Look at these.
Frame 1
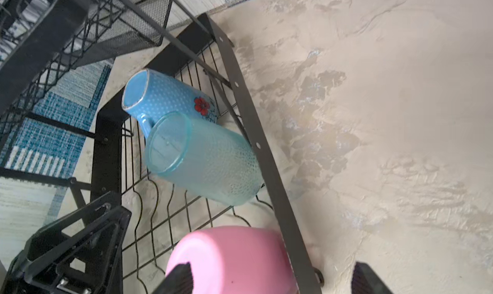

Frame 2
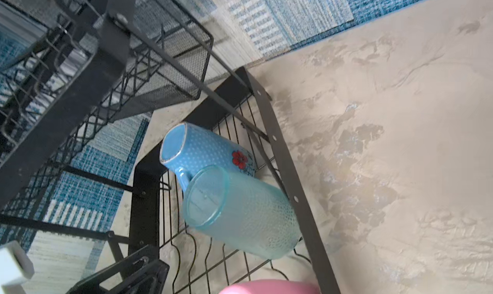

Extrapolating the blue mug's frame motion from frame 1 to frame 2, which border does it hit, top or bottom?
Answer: bottom
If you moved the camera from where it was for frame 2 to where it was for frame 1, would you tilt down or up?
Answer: down
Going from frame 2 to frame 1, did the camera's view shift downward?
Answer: yes
